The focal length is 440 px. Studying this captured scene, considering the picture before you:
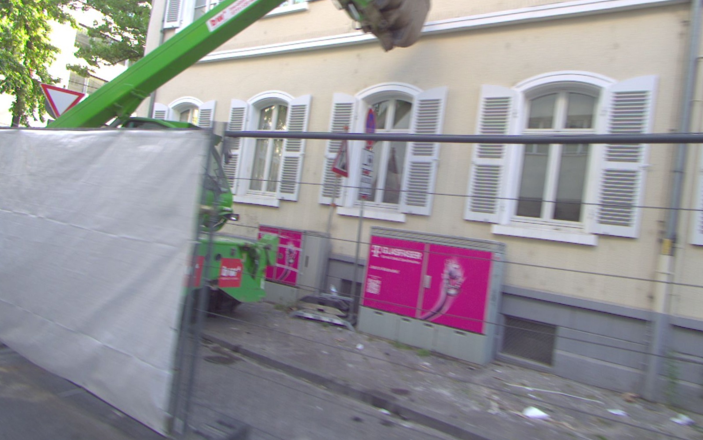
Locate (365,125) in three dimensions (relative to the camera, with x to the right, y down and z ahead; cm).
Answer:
(27, -167, 808)

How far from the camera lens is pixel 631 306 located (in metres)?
5.30

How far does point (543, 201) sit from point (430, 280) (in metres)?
2.01

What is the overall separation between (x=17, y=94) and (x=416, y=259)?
92.6 feet

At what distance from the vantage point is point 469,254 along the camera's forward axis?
5881 mm

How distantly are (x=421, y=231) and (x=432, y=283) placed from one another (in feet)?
3.78

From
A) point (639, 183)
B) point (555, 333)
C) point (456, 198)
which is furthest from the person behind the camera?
point (456, 198)

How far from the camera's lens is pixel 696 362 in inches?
190

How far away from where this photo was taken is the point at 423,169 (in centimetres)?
706

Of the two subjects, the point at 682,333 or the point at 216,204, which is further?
the point at 682,333

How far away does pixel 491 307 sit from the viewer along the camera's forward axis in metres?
5.71

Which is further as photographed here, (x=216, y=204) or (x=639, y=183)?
(x=639, y=183)

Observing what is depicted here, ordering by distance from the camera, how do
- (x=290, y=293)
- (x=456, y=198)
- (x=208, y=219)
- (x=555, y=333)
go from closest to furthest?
(x=208, y=219)
(x=555, y=333)
(x=456, y=198)
(x=290, y=293)

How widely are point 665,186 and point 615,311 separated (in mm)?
1626

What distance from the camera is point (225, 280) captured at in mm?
6038

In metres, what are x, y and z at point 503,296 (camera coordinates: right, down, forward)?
(2.18, 1.05, 6.13)

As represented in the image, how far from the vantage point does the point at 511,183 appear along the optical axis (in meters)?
6.33

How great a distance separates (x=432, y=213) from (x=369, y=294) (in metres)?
1.60

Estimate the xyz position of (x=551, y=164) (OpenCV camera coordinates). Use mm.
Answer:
(2889, -774, 6185)

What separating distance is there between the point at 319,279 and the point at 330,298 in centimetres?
47

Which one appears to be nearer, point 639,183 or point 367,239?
point 639,183

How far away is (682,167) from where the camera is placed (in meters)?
5.05

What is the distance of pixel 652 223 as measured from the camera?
5.28 m
